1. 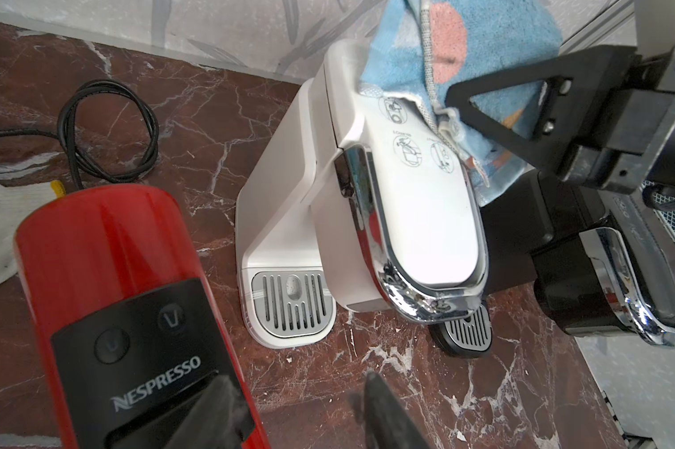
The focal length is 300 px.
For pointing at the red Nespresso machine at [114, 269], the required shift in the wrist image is up.
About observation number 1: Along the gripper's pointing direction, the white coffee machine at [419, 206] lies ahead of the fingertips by 10.4 centimeters.
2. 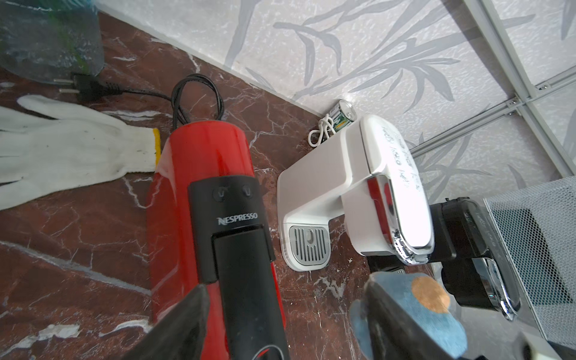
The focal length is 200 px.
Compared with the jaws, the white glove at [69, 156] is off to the left.
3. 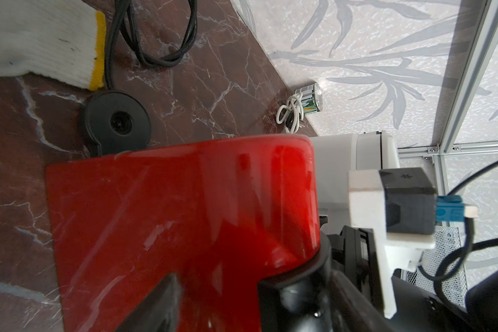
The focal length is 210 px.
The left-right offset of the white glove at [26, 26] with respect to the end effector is 17.0 centimeters left.
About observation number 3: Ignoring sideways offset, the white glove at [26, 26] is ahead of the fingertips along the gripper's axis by 12.2 centimeters.
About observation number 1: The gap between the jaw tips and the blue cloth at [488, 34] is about 22.5 centimeters.
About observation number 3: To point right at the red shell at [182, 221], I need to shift 3.2 centimeters left and 2.3 centimeters up.
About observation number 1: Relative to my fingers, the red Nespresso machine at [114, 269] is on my left.
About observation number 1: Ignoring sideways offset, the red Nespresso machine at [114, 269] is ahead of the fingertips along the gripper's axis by 4.6 centimeters.
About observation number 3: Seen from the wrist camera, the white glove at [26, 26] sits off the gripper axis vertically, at 10.3 centimeters up.
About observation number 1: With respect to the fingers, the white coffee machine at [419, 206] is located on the right.
